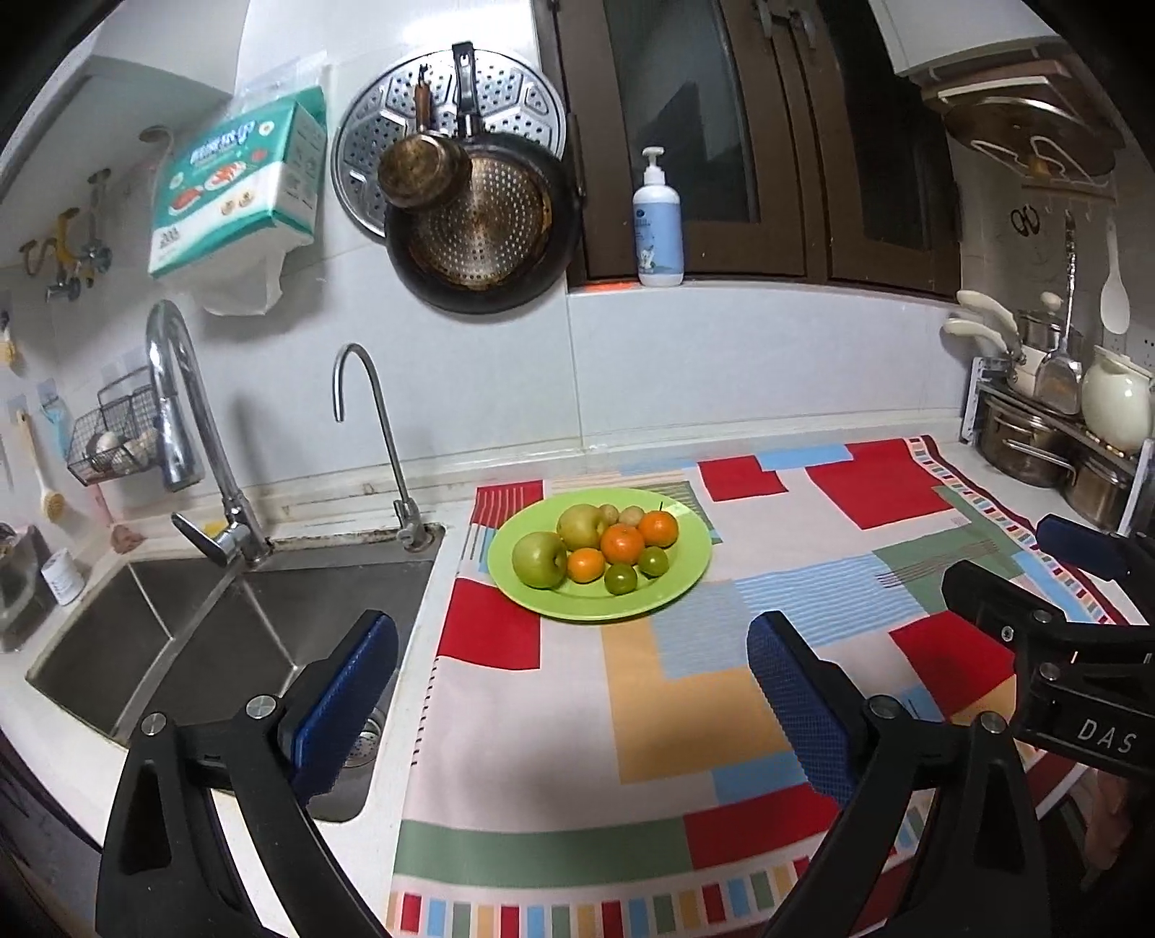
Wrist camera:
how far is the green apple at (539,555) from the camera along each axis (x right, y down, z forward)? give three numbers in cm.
[-2.8, 5.6, 37.7]

